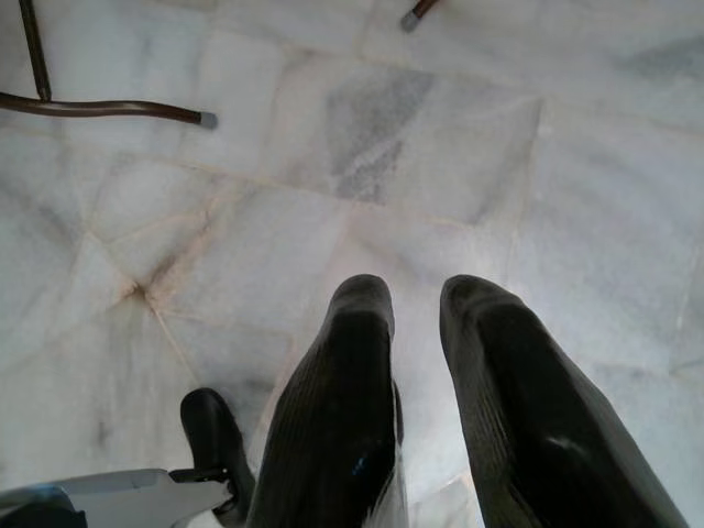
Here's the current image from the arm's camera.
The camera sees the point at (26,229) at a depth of 75.0 cm.
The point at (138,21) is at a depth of 85.5 cm.
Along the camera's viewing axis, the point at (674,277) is 66.2 cm out.
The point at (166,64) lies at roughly 81.7 cm from the camera.
